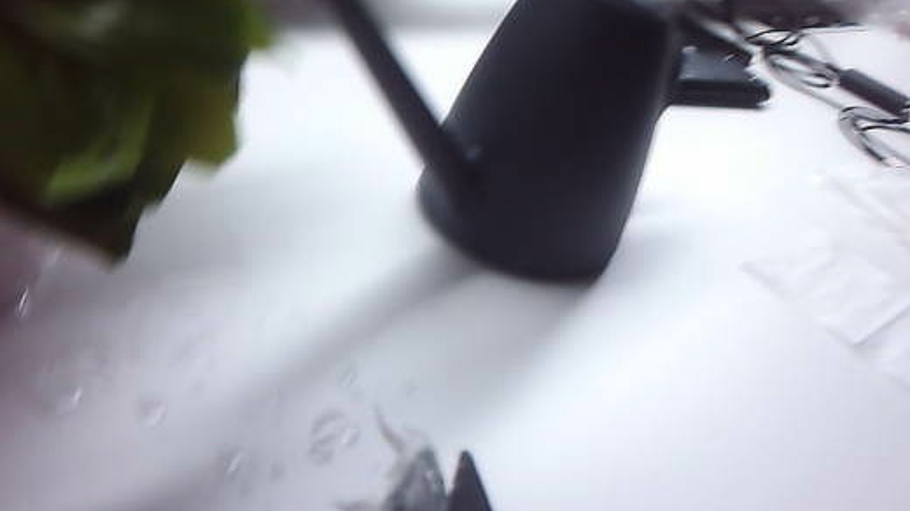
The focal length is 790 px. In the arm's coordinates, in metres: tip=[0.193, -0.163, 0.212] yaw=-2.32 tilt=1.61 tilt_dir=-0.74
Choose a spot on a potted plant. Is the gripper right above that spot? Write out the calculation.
Potted plant: pixel (102, 27)
Spot straight below the gripper: below the picture
Error right in the picture ~ -0.090 m
Error up in the picture ~ 0.107 m
Picture right, in the arm's axes = (cos(yaw), sin(yaw)) = (cos(-2.32), sin(-2.32)) = (-0.681, -0.732)
Picture up, in the arm's axes = (-sin(yaw), cos(yaw)) = (0.732, -0.681)
Move = error right * picture right + error up * picture up = -0.090 * (-0.681, -0.732) + 0.107 * (0.732, -0.681) = (0.140, -0.007) m
New position = tip + move = (0.193, -0.163) + (0.140, -0.007) = (0.333, -0.170) m
Distance to move = sqrt(0.140**2 + (-0.007)**2) = 0.140 m
Lined up (within 0.02 m)? 0.140 >= 0.02, so no
